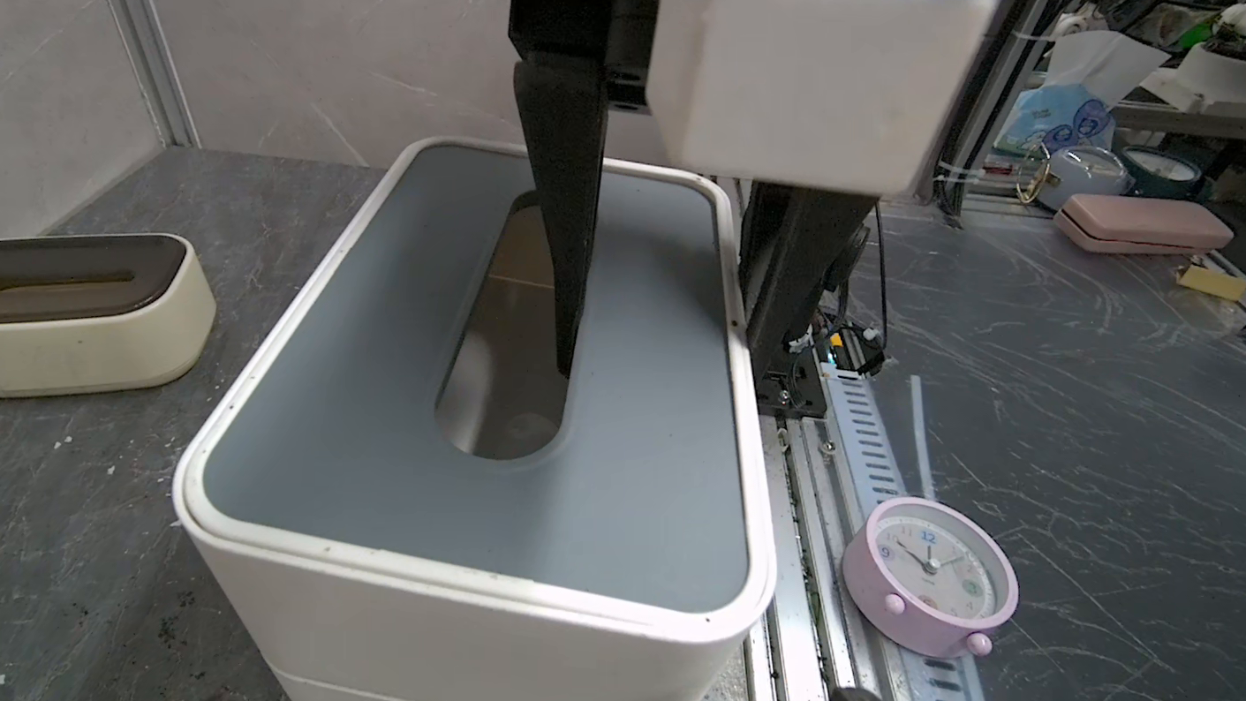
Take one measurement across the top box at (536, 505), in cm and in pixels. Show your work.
Actual size ≈ 12.2 cm
Edge pixels: (267, 336), (745, 637)
Size in the image = √((745 − 267)² + (637 − 336)²) = 565 px
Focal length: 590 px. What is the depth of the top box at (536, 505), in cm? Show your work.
Distance = focal length × actual size / size in the image = 590 × 12.2 / 565 = 12.7 cm
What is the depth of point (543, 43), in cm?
13.1
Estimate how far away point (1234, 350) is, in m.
0.555
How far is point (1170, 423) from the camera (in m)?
0.486
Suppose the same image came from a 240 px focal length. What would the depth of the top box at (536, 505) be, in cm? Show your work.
Distance = focal length × actual size / size in the image = 240 × 12.2 / 565 = 5.2 cm
